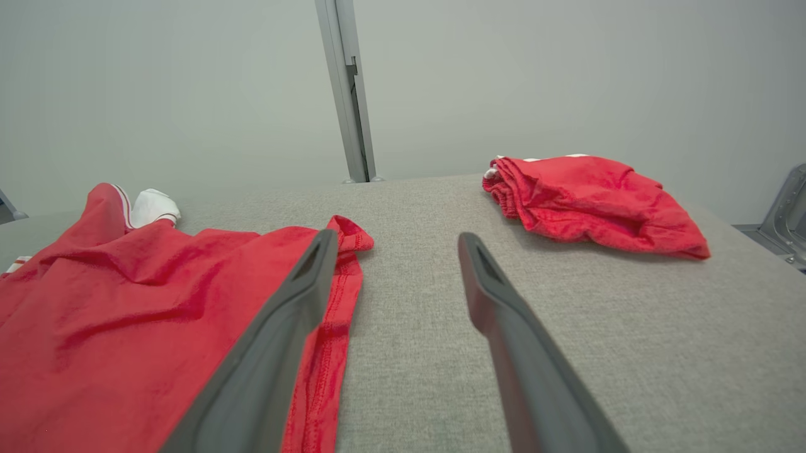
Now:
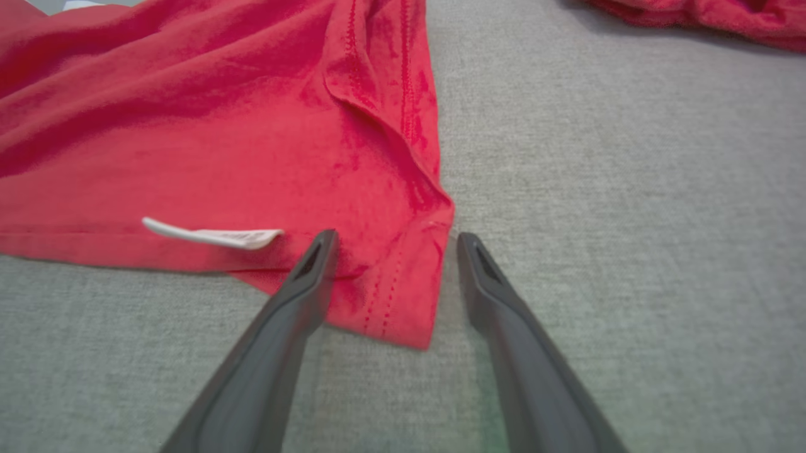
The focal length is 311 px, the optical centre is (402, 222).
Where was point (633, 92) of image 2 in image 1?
[549, 307]
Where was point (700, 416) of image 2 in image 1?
out of view
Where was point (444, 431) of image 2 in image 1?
out of view
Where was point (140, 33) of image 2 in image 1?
[207, 249]
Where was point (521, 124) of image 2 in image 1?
[471, 337]
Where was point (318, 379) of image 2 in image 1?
out of view
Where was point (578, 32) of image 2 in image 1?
[514, 249]
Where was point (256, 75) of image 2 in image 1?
hidden
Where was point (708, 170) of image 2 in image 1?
[598, 375]
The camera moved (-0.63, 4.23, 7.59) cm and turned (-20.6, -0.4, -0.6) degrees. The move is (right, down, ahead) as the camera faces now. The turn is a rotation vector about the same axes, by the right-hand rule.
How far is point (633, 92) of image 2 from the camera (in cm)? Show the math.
Same point in image 1: (549, 307)
Lens distortion: small
With the camera's turn undone = (549, 307) rotated by (20.6, 0.4, 0.6) degrees = (547, 195)
Shift in y = 195 - 92 = 103 px
Pixels from centre = 195 - 222 = -27 px
Depth = (focal length × move down - pixels from centre × move ahead) / shift = (311 × 4.23 - (-27) × 7.59) / 103 = (1315.53 - (-204.93)) / 103 = 1520.46 / 103 = 14.8 cm
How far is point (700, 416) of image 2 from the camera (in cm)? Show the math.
Same point in image 1: out of view, so can't triangulate
Depth ≈ 7.5 cm
